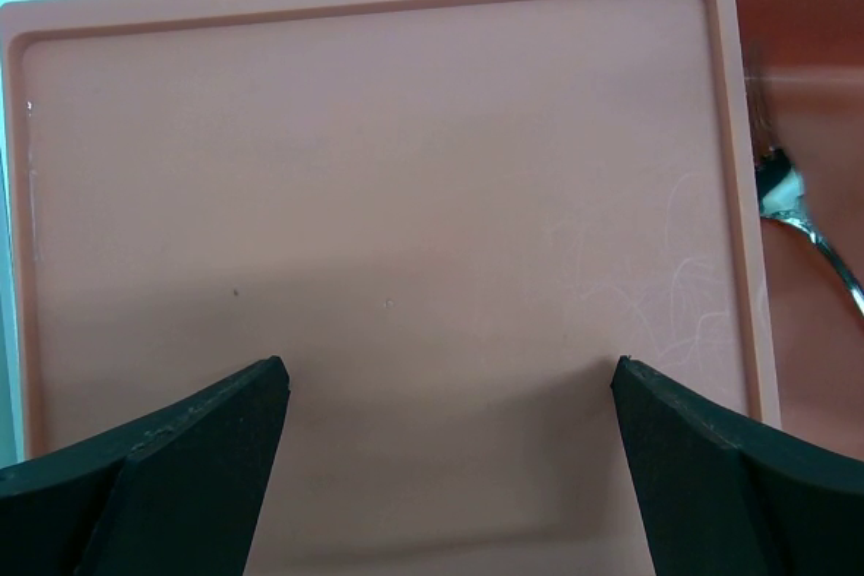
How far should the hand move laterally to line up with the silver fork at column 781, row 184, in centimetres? The side offset from the fingertips to the silver fork at column 781, row 184 works out to 12.8 cm right.
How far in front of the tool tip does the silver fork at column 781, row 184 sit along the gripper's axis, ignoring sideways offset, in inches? The approach depth from the fingertips to the silver fork at column 781, row 184 is about 3.7 in.
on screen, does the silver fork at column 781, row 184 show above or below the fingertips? The silver fork at column 781, row 184 appears above the fingertips in the image.
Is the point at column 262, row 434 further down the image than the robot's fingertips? Yes.
